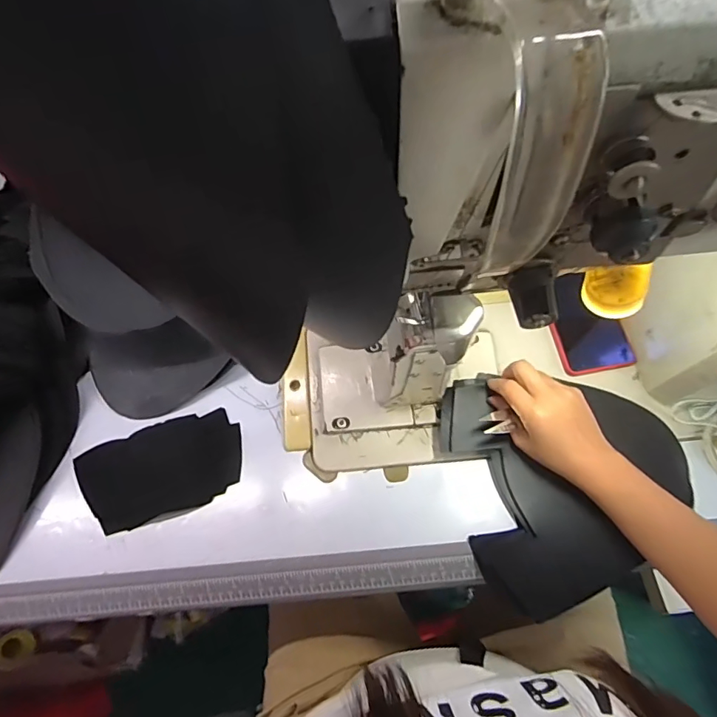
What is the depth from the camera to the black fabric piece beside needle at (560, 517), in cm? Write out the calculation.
Opposite edges: (440, 452), (684, 452)
True size parallel to the image plane ≈ 24.7 cm
Size in pixels = 684 - 440 = 244 px
Focal length ≈ 490 px
Distance = focal length × true size / size in pixels = 490 × 24.7 / 244 = 49.6 cm
